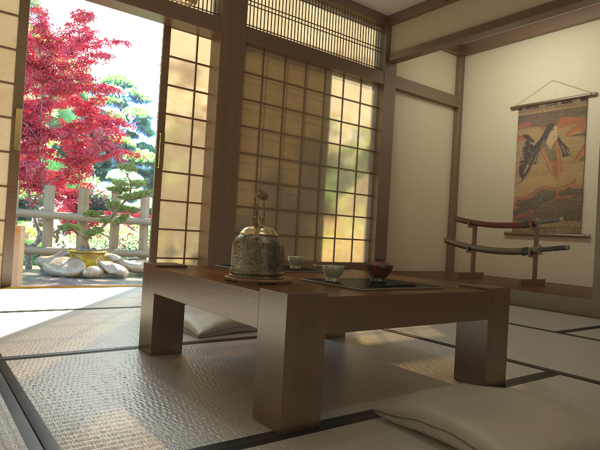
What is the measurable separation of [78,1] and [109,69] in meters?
1.33

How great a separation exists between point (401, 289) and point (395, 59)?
15.1 feet

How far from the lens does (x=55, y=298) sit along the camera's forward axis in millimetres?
3293

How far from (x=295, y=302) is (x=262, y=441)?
0.34 metres

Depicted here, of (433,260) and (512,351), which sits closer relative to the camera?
(512,351)

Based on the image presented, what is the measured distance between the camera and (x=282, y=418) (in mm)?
1294

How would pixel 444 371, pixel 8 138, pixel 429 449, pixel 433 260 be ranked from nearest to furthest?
1. pixel 429 449
2. pixel 444 371
3. pixel 8 138
4. pixel 433 260

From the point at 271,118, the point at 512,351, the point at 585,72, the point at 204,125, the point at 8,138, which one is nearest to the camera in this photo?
the point at 512,351

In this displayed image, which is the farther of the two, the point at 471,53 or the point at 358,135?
the point at 471,53

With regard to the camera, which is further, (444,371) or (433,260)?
(433,260)

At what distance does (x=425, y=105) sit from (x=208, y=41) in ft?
9.39

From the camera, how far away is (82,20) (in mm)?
5768

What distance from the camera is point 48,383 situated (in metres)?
1.59

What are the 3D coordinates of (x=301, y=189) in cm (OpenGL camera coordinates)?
(1, 36, -526)

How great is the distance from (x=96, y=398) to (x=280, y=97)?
4.01 m

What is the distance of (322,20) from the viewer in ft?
17.6

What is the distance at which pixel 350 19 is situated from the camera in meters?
5.60

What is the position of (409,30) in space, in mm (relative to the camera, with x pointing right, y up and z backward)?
(1191, 2107, -5635)

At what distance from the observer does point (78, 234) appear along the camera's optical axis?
599 cm

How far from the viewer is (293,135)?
5173 mm

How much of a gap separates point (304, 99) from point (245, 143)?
0.85 m

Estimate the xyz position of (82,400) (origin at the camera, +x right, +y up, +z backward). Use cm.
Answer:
(-61, -49, -145)

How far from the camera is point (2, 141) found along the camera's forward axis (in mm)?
3759
